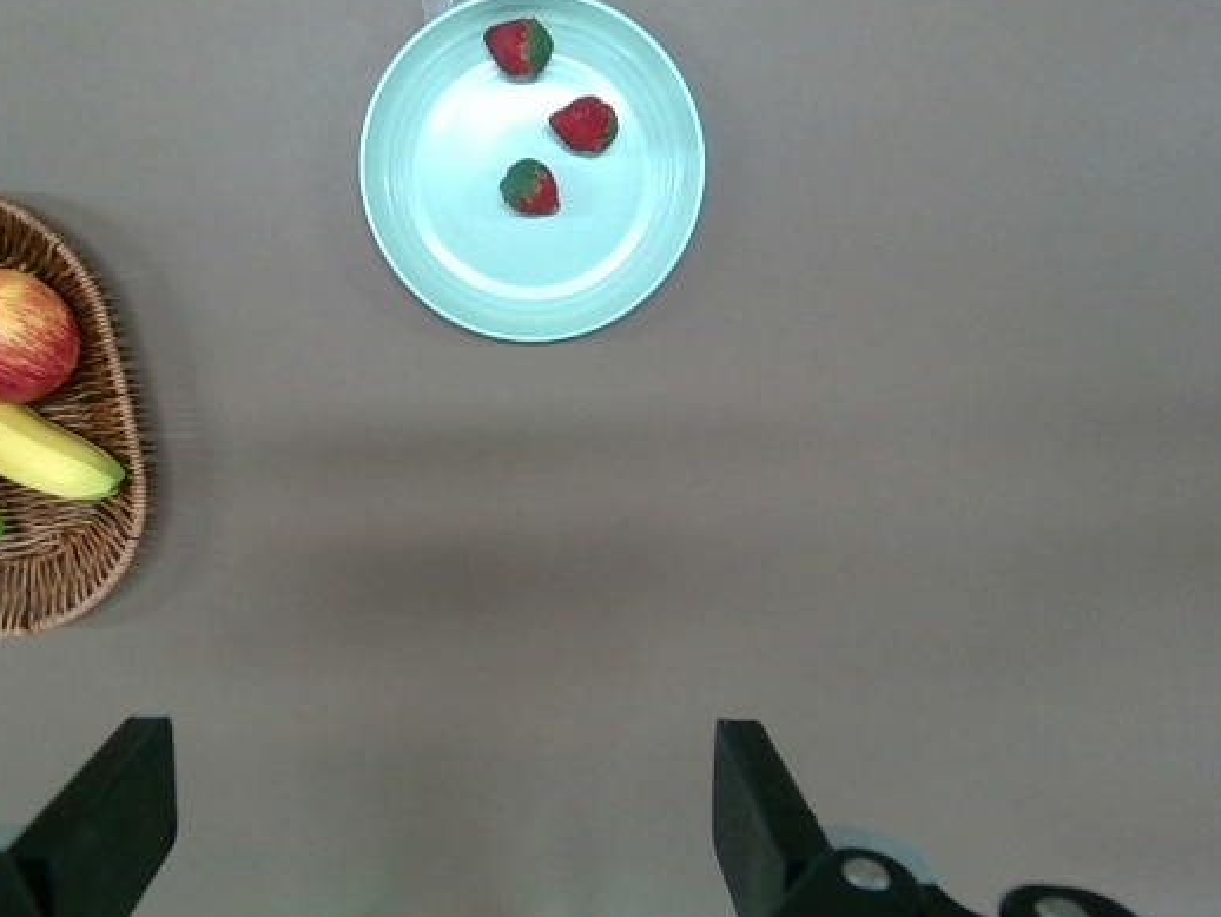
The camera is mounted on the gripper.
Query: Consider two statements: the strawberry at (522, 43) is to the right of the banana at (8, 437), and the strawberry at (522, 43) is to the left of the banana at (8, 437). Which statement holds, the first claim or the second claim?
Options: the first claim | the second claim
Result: the first claim
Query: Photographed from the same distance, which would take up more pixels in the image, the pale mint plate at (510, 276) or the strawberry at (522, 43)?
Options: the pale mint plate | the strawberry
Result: the pale mint plate
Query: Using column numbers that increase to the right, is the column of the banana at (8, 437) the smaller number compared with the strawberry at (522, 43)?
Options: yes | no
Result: yes
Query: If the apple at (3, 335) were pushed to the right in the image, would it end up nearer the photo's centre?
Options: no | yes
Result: yes
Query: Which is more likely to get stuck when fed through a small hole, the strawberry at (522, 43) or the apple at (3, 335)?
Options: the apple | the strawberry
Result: the apple
